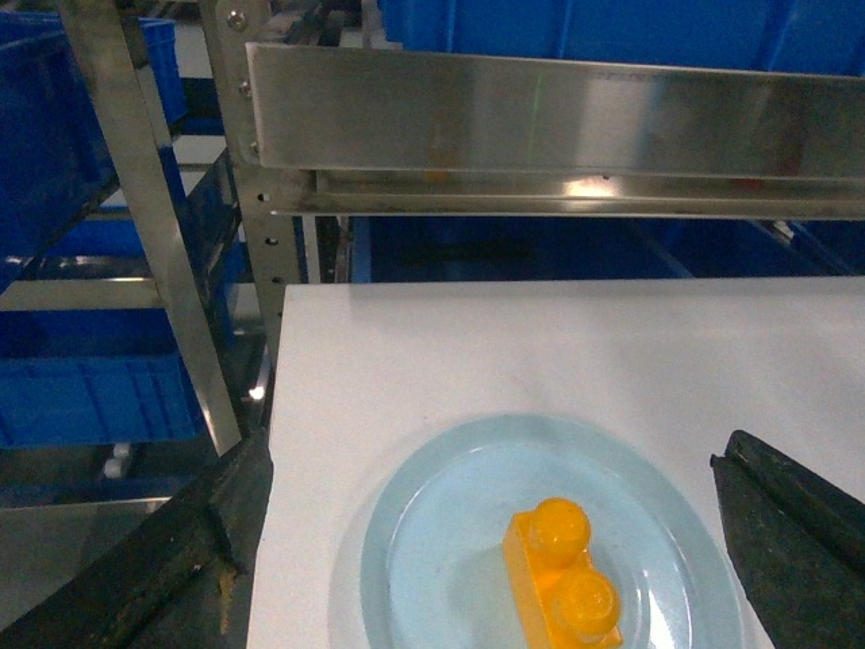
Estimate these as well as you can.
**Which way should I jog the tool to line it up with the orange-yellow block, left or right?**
right

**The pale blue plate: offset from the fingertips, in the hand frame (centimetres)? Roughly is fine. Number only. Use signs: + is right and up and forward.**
(-1, -17, 10)

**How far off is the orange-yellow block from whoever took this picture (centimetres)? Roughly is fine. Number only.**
21

